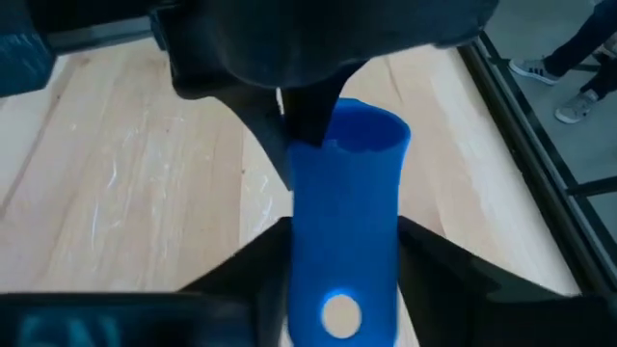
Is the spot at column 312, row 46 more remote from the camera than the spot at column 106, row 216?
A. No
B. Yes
A.
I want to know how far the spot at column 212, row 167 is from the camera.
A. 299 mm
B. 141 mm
A.
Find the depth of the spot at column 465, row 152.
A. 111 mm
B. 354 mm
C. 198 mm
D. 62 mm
B.
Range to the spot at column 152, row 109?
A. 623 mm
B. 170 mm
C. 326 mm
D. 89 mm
C.
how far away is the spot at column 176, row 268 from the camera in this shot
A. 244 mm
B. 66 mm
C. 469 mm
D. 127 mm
A.
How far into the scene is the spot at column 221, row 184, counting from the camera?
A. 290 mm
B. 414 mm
A.
